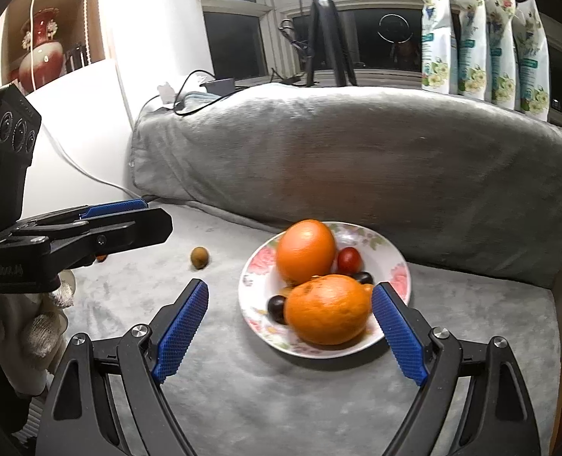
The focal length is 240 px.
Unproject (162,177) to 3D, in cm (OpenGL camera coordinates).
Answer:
(-26.4, 11.0, -46.8)

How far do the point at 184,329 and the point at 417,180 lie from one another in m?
0.236

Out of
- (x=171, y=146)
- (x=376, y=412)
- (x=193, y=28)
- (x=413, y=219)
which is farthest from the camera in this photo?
(x=193, y=28)

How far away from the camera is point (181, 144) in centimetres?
36.3

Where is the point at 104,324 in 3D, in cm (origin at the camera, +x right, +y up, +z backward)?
(-25.5, -14.2, -24.7)

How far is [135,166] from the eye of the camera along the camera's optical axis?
0.453m

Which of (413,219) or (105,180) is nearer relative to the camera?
(413,219)

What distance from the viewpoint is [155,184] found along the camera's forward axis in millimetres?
470

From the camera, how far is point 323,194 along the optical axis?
0.913 feet

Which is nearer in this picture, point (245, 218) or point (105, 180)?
point (245, 218)

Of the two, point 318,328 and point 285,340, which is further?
point 285,340

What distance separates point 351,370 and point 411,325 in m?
0.138

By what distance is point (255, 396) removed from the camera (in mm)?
172

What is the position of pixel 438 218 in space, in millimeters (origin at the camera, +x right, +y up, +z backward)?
(174, 10, -219)

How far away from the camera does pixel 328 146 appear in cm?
23.7

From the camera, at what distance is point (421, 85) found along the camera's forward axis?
2.121 feet

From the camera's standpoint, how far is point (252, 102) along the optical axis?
10.38 inches

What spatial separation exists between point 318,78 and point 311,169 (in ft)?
2.864

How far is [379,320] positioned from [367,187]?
175 millimetres

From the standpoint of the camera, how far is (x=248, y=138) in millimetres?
281

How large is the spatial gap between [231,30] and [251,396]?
106.7cm

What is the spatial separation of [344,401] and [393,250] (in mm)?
169

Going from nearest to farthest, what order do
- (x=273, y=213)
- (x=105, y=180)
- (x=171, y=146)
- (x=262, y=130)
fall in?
(x=262, y=130), (x=273, y=213), (x=171, y=146), (x=105, y=180)
